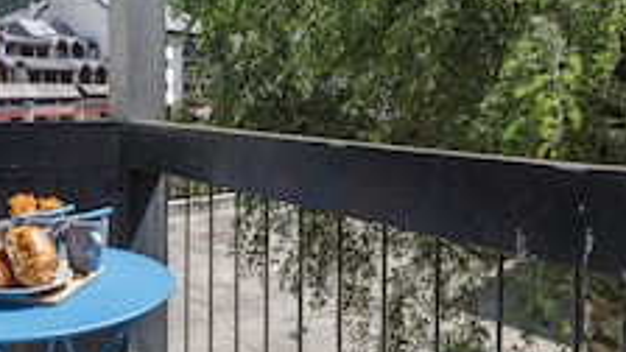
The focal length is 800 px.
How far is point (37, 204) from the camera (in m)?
1.873
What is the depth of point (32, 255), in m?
1.610
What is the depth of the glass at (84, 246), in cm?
175.2
